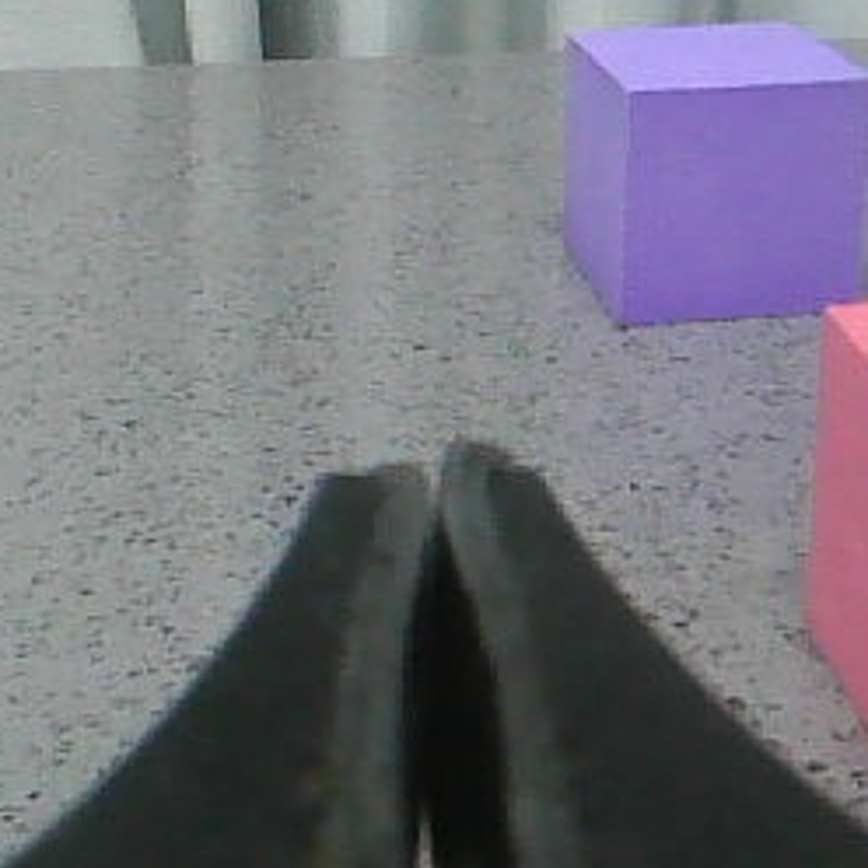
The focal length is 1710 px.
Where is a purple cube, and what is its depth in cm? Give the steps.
Location: (715, 138)
Edge pixels: (568, 175), (866, 175)
Size in pixels = 866 − 568 = 298 px
Actual size ≈ 7.6 cm
Distance = focal length × actual size ÷ size in pixels = 1710 × 7.6 ÷ 298 = 43.6 cm
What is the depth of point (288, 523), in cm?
33.0
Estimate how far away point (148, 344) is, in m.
0.407
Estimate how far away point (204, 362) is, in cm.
39.8
